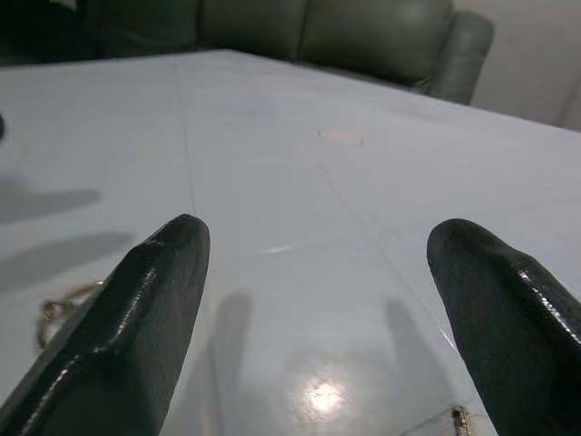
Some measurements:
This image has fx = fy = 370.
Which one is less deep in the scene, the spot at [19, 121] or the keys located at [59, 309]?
the keys located at [59, 309]
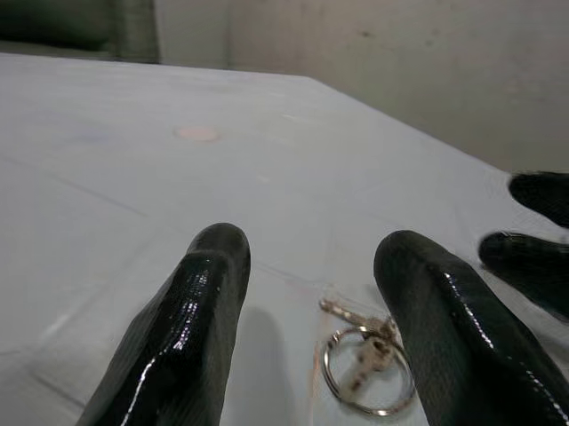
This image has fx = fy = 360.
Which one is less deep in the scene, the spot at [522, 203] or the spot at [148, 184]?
the spot at [522, 203]
